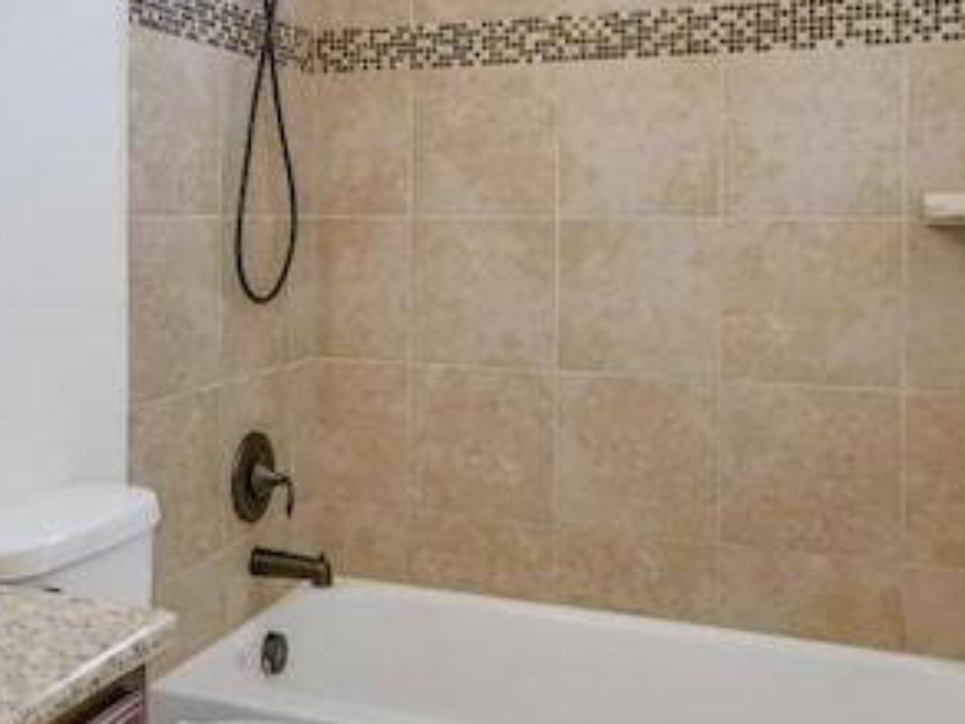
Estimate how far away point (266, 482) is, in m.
2.318
